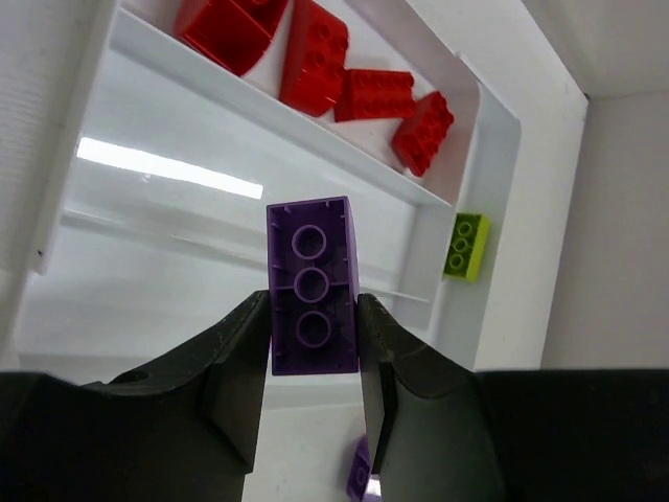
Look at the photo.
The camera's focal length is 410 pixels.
**Which is farther from the spot the photo was taken from, point x=315, y=146 or point x=58, y=293?**
point x=315, y=146

**Quick one: depth of point x=561, y=44 in millimetres? Roughly is fine. Leave out the unit.**
540

**What is the depth value of point x=278, y=432 in millimetres? Roughly is fine. Leave out the unit.**
283

**Please determine how far apart point x=26, y=24 and point x=386, y=355 are. In millimetres, please. Roughly is fine. Leave out the unit.**
187

